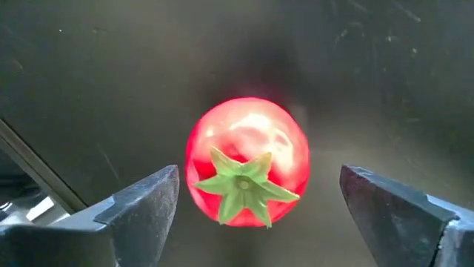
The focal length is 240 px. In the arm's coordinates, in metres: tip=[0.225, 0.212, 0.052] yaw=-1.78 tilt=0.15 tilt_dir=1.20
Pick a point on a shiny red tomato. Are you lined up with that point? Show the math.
Shiny red tomato: pixel (248, 161)
Where the gripper would land: (263, 175)
Gap right in the picture ≈ -0.008 m
Gap up in the picture ≈ 0.007 m
Picture right, in the arm's axes = (cos(yaw), sin(yaw)) = (cos(-1.78), sin(-1.78)) = (-0.208, -0.978)
Picture up, in the arm's axes = (-sin(yaw), cos(yaw)) = (0.978, -0.208)
Move = gap right × picture right + gap up × picture up = -0.008 × (-0.208, -0.978) + 0.007 × (0.978, -0.208) = (0.009, 0.006) m
Target = tip + move = (0.225, 0.212) + (0.009, 0.006) = (0.234, 0.218) m
Distance to move = √(0.009² + 0.006²) = 0.011 m
Lined up (within 0.02 m)? 0.011 < 0.02, so yes
